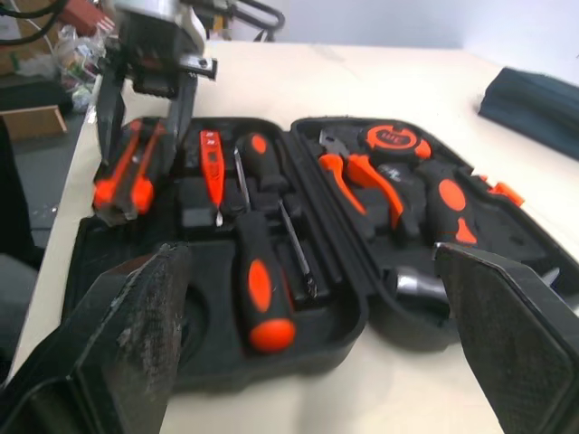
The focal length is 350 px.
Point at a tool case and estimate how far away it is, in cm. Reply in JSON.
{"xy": [353, 259], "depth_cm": 20.4}
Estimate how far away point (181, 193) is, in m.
0.242
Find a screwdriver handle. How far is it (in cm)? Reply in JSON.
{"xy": [258, 153], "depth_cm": 29.0}
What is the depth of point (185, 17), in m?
0.218
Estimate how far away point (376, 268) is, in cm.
19.6
